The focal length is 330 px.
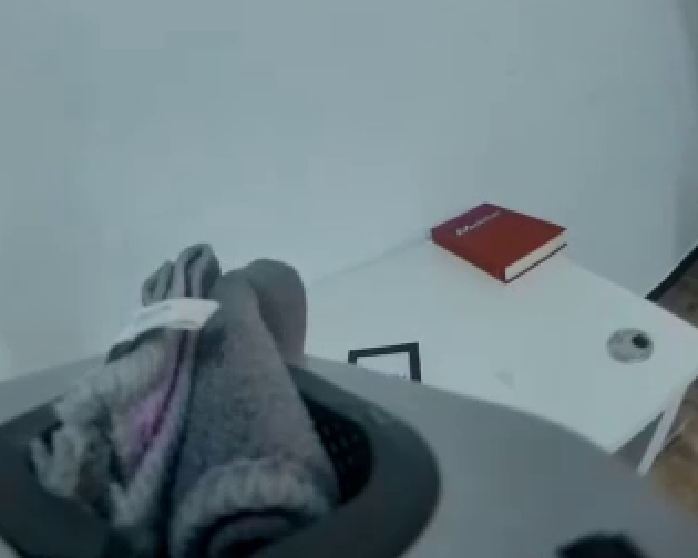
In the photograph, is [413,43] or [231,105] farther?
[413,43]

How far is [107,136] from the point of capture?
0.556m

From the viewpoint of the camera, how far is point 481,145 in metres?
0.831

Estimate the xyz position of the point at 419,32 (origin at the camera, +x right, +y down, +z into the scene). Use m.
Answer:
(0.209, -0.545, 0.683)

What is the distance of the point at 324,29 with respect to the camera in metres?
0.619

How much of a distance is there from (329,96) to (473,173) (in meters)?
0.410

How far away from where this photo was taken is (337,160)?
745mm

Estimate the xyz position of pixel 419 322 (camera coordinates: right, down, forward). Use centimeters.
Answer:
(12.3, 7.5, 63.4)

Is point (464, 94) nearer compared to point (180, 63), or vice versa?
point (180, 63)

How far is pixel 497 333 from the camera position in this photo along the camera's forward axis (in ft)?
1.836

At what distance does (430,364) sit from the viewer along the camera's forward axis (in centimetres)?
54.4

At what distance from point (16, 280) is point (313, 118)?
35.00 inches

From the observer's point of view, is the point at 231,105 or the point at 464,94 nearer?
the point at 231,105

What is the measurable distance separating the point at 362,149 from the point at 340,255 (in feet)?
0.841

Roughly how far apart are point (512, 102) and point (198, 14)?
0.804 m

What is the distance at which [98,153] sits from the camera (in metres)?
0.564

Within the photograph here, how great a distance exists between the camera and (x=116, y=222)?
0.642 meters

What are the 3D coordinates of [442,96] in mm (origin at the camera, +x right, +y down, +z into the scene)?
(245, -409, 756)

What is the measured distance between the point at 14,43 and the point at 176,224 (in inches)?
24.53

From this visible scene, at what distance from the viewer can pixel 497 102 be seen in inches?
31.64

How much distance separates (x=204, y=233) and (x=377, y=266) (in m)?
0.413
